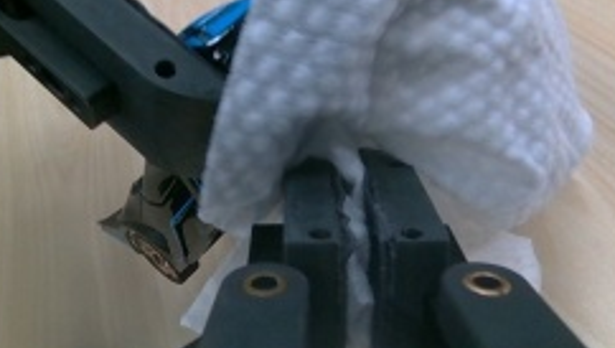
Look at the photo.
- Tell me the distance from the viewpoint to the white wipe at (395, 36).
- 9.2 centimeters
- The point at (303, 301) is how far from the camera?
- 6.6 centimeters
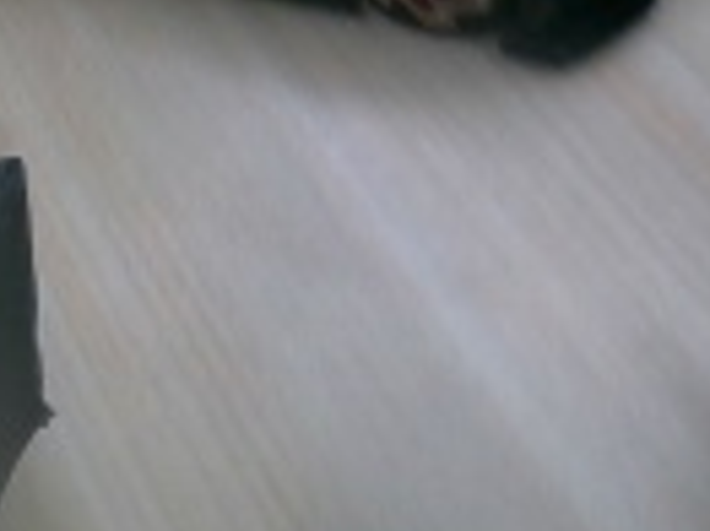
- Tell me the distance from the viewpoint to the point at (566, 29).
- 14.4 centimeters
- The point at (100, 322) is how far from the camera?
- 14.0 centimeters
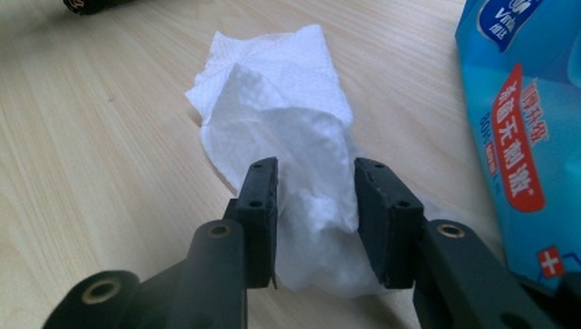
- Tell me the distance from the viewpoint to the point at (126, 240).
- 13.2 centimeters
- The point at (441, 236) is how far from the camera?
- 6.4 centimeters
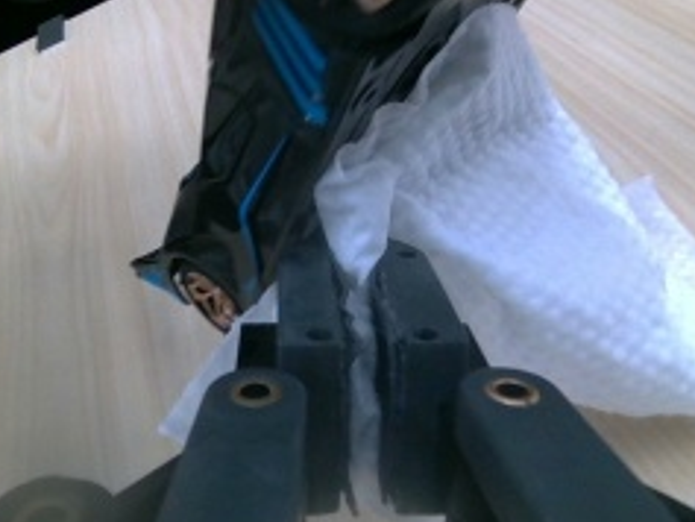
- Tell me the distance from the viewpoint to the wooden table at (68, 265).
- 24.9 centimeters
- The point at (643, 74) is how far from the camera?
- 22.6 centimeters
